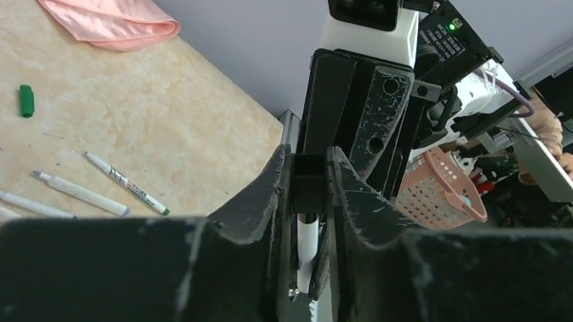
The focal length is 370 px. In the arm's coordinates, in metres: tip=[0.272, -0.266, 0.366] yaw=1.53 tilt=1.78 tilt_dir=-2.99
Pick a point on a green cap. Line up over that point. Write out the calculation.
Green cap: pixel (28, 100)
Spot straight below the gripper: below the picture
Gap right in the picture ≈ -0.165 m
Gap up in the picture ≈ 0.249 m
Picture right, in the arm's axes = (cos(yaw), sin(yaw)) = (cos(1.53), sin(1.53)) = (0.041, 0.999)
Picture up, in the arm's axes = (-sin(yaw), cos(yaw)) = (-0.999, 0.041)
Move = gap right · picture right + gap up · picture up = -0.165 · (0.041, 0.999) + 0.249 · (-0.999, 0.041) = (-0.256, -0.155) m
Goal = tip + move = (0.272, -0.266) + (-0.256, -0.155) = (0.016, -0.421) m
Distance to move = √((-0.256)² + (-0.155)²) = 0.299 m
Lined up to begin with (within 0.02 m)? 0.299 ≥ 0.02, so no
